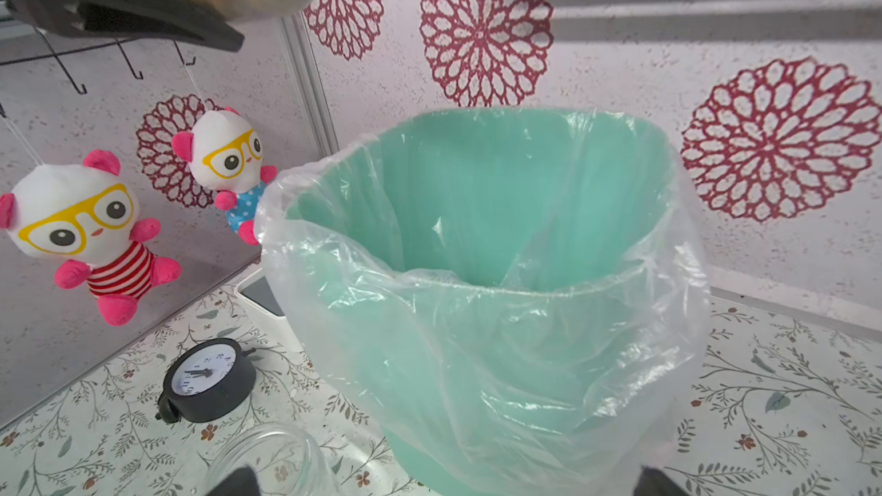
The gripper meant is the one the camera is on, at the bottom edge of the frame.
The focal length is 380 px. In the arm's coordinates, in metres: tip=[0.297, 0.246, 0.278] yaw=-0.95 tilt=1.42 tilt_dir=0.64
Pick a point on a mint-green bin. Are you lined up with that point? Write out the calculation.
Mint-green bin: pixel (485, 259)
Going straight down, the gripper lands: below the picture
Gap right in the picture ≈ 0.016 m
Gap up in the picture ≈ 0.281 m
Picture right, in the arm's axes = (cos(yaw), sin(yaw)) = (cos(-0.95), sin(-0.95)) = (0.582, -0.813)
Picture up, in the arm's axes = (-sin(yaw), cos(yaw)) = (0.813, 0.582)
Move = gap right * picture right + gap up * picture up = 0.016 * (0.582, -0.813) + 0.281 * (0.813, 0.582) = (0.238, 0.151) m
Goal = tip + move = (0.297, 0.246) + (0.238, 0.151) = (0.535, 0.397) m
Length of the move = sqrt(0.238^2 + 0.151^2) = 0.282 m
Lined up (within 0.02 m)? 0.282 >= 0.02, so no
